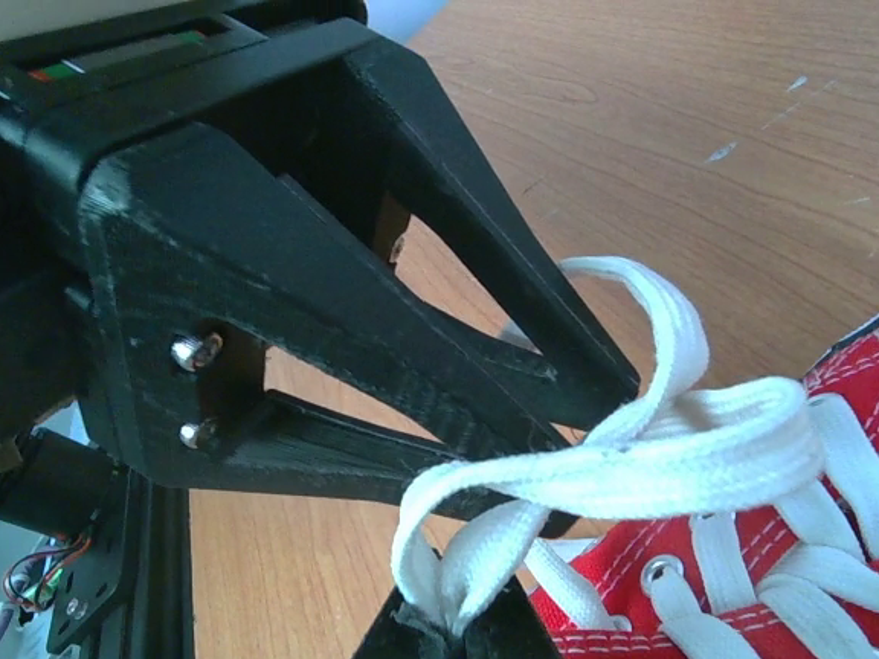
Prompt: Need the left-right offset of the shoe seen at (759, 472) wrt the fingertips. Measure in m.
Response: Right: 0.035 metres.

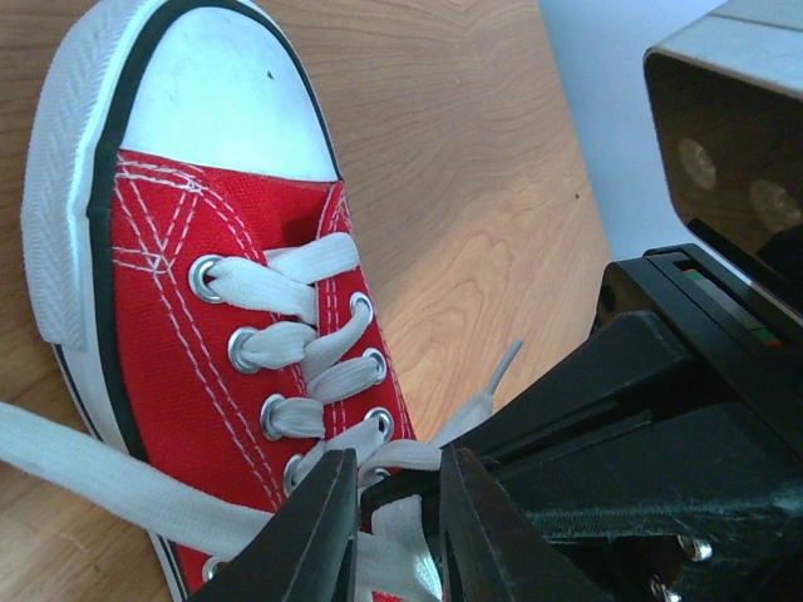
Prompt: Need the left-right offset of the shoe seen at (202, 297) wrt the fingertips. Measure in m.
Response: Left: 0.039 metres.

